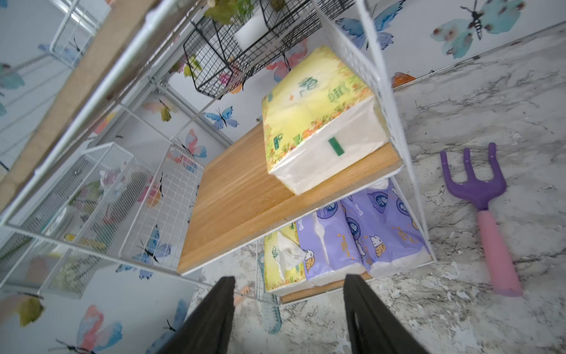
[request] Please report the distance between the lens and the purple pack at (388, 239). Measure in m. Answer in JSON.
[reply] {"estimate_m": 0.302}
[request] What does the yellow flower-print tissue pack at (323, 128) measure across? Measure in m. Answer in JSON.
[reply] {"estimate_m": 0.091}
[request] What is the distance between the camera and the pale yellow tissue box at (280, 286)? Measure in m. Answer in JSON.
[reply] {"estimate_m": 0.374}
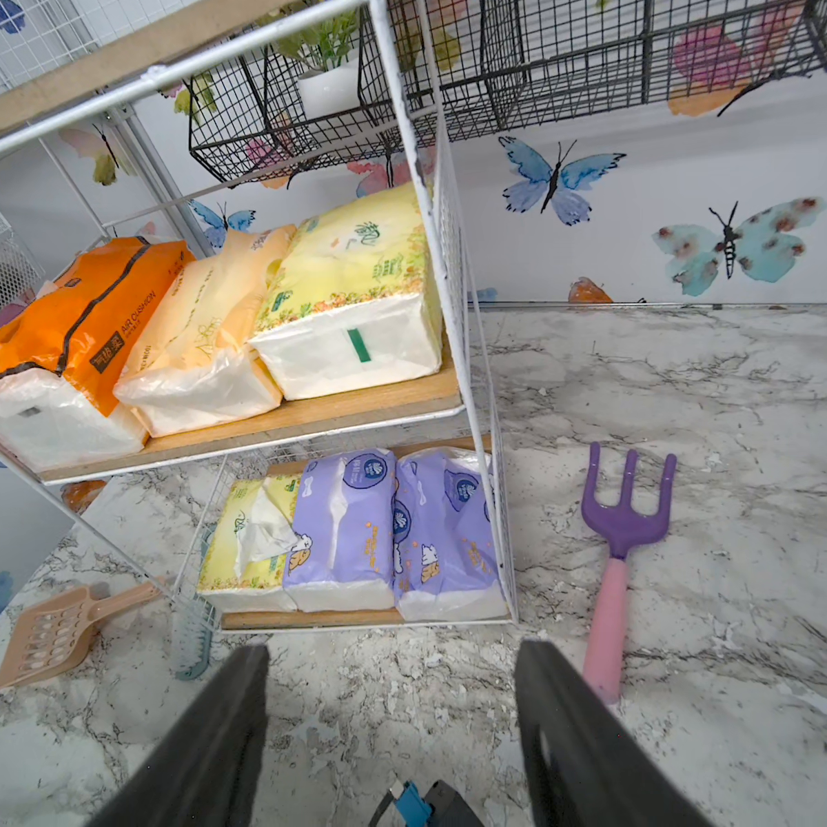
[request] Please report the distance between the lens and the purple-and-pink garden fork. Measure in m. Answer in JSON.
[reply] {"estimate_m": 0.408}
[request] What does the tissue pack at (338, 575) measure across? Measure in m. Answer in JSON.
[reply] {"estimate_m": 0.095}
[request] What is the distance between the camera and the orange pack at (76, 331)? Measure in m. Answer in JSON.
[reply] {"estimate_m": 0.263}
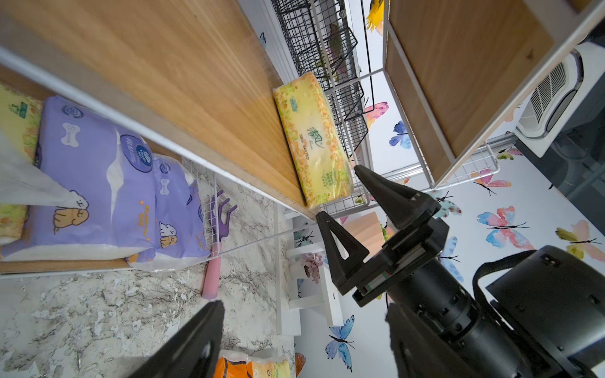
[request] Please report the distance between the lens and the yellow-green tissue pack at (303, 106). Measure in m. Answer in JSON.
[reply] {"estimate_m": 0.229}
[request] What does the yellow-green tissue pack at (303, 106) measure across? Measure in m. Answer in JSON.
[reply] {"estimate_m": 0.053}
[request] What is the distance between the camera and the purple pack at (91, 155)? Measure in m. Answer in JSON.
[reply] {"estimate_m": 0.207}
